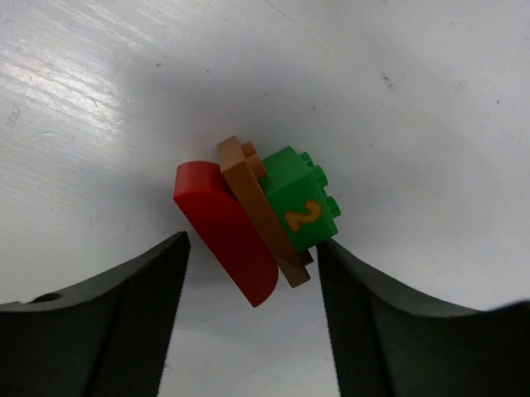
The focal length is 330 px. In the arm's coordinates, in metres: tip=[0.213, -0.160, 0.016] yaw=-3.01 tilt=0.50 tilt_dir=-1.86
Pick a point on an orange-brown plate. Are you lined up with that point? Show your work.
Orange-brown plate: at (263, 219)
Spot straight below the gripper: (251, 239)
Gap right in the image ≈ 0.001 m
Gap up in the image ≈ 0.021 m
Image right, in the arm's axes = (cos(yaw), sin(yaw)) = (cos(-3.01), sin(-3.01)) = (-0.991, -0.131)
Image up, in the arm's axes = (-sin(yaw), cos(yaw)) = (0.131, -0.991)
Move = gap right × image right + gap up × image up = 0.001 × (-0.991, -0.131) + 0.021 × (0.131, -0.991) = (0.002, -0.021) m
New position = tip + move = (0.213, -0.160) + (0.002, -0.021) = (0.215, -0.181) m
Distance to move = √(0.002² + (-0.021)²) = 0.021 m
Lined up (within 0.02 m)? 0.021 ≥ 0.02, so no
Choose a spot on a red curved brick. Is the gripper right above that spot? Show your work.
Red curved brick: at (228, 236)
Spot straight below the gripper: (251, 239)
Gap right in the image ≈ -0.012 m
Gap up in the image ≈ 0.016 m
Image right, in the arm's axes = (cos(yaw), sin(yaw)) = (cos(-3.01), sin(-3.01)) = (-0.991, -0.131)
Image up, in the arm's axes = (-sin(yaw), cos(yaw)) = (0.131, -0.991)
Move = gap right × image right + gap up × image up = -0.012 × (-0.991, -0.131) + 0.016 × (0.131, -0.991) = (0.014, -0.014) m
New position = tip + move = (0.213, -0.160) + (0.014, -0.014) = (0.227, -0.174) m
Distance to move = √(0.014² + (-0.014)²) = 0.01980 m
Lined up (within 0.02 m)? 0.01980 < 0.02, so yes
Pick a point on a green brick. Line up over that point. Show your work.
Green brick: at (300, 203)
Spot straight below the gripper: (251, 239)
Gap right in the image ≈ 0.015 m
Gap up in the image ≈ 0.027 m
Image right, in the arm's axes = (cos(yaw), sin(yaw)) = (cos(-3.01), sin(-3.01)) = (-0.991, -0.131)
Image up, in the arm's axes = (-sin(yaw), cos(yaw)) = (0.131, -0.991)
Move = gap right × image right + gap up × image up = 0.015 × (-0.991, -0.131) + 0.027 × (0.131, -0.991) = (-0.011, -0.029) m
New position = tip + move = (0.213, -0.160) + (-0.011, -0.029) = (0.202, -0.189) m
Distance to move = √((-0.011)² + (-0.029)²) = 0.031 m
Lined up before the move (within 0.02 m)? 0.031 ≥ 0.02, so no
